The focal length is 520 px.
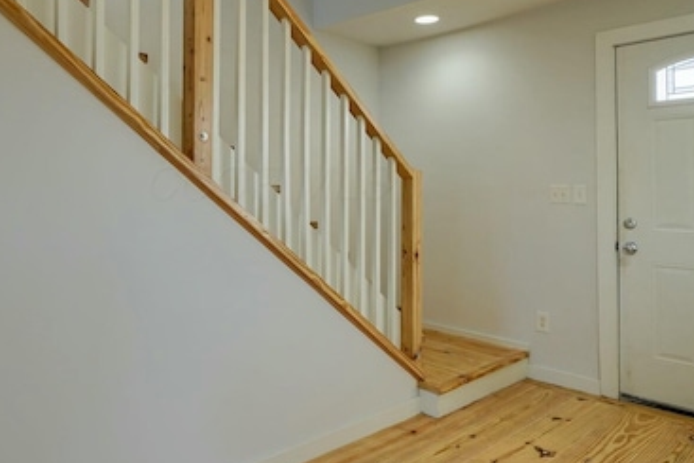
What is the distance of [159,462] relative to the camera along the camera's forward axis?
176 centimetres

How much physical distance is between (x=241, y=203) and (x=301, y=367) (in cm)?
75

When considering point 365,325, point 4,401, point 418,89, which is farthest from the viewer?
point 418,89

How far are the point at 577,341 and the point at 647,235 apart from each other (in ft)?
2.35

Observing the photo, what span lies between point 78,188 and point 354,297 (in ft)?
4.75

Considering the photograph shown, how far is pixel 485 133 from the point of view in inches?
140

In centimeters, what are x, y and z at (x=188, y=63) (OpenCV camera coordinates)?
(-60, -63, 182)

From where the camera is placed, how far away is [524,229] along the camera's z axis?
11.3ft

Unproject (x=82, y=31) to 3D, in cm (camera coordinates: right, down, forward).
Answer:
(-96, -73, 171)

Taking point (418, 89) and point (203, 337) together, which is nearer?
point (203, 337)

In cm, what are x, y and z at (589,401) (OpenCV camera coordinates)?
(128, 91, 318)

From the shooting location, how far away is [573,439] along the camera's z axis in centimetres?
269

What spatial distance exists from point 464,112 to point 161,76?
240 centimetres

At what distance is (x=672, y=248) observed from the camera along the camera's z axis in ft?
9.85

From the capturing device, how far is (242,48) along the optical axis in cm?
195

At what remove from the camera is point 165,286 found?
1.72 metres

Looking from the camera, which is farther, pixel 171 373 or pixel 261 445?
pixel 261 445

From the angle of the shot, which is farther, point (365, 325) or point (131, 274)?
point (365, 325)

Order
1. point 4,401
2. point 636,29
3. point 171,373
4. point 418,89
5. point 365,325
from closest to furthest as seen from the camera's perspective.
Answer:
point 4,401 → point 171,373 → point 365,325 → point 636,29 → point 418,89

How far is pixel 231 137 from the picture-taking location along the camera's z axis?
3.11 metres

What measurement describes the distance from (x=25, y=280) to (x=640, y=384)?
3.10 m

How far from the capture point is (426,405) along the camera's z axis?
2.86m

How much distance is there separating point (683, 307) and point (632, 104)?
1078 millimetres
